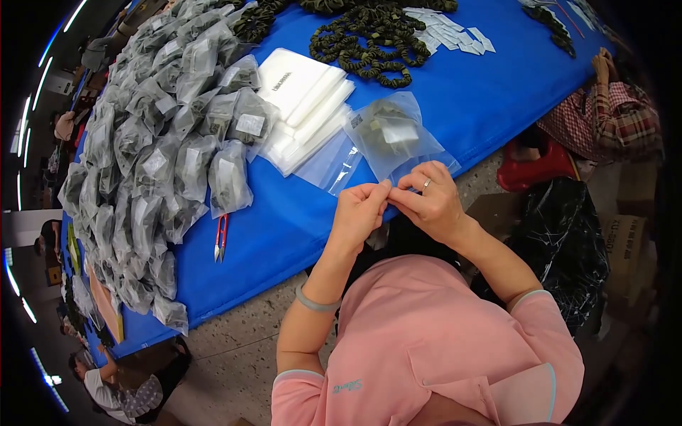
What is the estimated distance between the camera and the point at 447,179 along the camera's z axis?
10.06 inches

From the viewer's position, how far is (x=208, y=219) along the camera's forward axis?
14.42 inches

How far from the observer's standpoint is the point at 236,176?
0.323m

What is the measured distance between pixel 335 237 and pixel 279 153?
7.18 inches

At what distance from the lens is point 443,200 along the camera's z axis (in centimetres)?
24.4

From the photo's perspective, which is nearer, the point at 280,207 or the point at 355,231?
the point at 355,231

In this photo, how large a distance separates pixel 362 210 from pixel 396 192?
0.176ft

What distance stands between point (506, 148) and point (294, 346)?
1.292 m

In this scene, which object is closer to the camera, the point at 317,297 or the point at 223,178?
the point at 317,297

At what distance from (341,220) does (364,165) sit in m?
0.118

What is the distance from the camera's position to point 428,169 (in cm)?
25.5

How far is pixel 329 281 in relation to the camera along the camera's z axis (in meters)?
0.273

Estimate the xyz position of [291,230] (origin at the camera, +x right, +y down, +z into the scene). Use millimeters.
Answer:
(-79, 24, 354)

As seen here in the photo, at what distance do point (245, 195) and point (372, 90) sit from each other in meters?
0.281

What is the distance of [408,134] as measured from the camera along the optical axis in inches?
10.99

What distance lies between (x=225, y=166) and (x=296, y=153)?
0.398 ft

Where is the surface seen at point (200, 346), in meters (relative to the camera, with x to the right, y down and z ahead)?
(-1.179, 1.102, 1.316)

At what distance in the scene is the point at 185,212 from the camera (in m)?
0.340

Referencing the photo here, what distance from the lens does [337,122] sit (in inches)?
13.28

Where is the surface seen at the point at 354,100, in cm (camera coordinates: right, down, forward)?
(2.6, -19.8, 33.4)

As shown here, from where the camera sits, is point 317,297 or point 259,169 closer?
point 317,297
